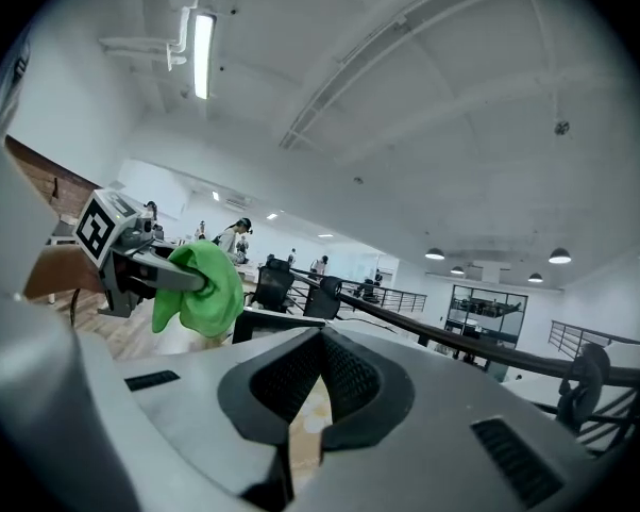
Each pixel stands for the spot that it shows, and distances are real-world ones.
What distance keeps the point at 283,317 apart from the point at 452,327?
762.8cm

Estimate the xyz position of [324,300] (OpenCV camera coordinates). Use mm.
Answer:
(42, 393, 1388)

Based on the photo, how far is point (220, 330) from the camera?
0.678 feet

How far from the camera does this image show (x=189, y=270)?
171mm

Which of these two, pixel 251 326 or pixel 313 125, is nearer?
pixel 251 326

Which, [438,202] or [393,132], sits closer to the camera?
[393,132]

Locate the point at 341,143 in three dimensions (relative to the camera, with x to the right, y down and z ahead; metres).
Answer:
(0.436, -2.265, 2.800)

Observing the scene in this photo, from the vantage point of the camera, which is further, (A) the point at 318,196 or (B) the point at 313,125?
(A) the point at 318,196

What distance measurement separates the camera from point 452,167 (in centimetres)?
226.7

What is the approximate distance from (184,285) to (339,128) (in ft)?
10.851

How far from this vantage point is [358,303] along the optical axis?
1.324 metres

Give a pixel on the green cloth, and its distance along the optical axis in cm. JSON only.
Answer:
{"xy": [204, 290], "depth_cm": 18.8}

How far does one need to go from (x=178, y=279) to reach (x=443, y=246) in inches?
243.46

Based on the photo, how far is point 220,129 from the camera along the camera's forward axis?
2.484 metres

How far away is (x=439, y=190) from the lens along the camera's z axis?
288.1cm

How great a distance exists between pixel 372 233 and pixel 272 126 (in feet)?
11.389

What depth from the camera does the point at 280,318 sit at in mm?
596

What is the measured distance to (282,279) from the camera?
93.34 inches
